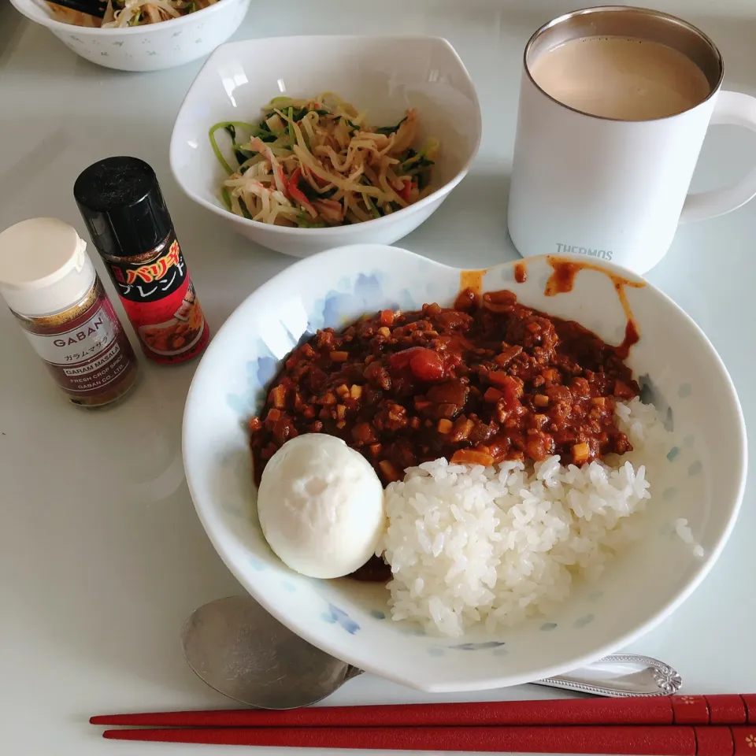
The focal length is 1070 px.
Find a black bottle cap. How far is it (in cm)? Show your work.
Location: (122, 206)
Opposite edges: (98, 161), (146, 251)
Apparent size = sqrt((146 - 98)^2 + (251 - 161)^2) = 102 px
Physical size ≈ 4.1 cm
Depth = focal length * physical size / apparent size = 1070 * 4.1 / 102 = 43.0 cm
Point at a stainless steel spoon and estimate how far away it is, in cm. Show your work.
Location: (315, 675)
Opposite edges: (185, 651), (681, 683)
Apparent size = sqrt((681 - 185)^2 + (683 - 651)^2) = 497 px
Physical size ≈ 18.9 cm
Depth = focal length * physical size / apparent size = 1070 * 18.9 / 497 = 40.7 cm
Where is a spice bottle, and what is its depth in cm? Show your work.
Location: (142, 256)
Opposite edges: (103, 160), (185, 360)
Apparent size = sqrt((185 - 103)^2 + (360 - 160)^2) = 216 px
Physical size ≈ 8.9 cm
Depth = focal length * physical size / apparent size = 1070 * 8.9 / 216 = 44.1 cm
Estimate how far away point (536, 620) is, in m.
0.402
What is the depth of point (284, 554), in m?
0.405
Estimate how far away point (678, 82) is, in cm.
47.6
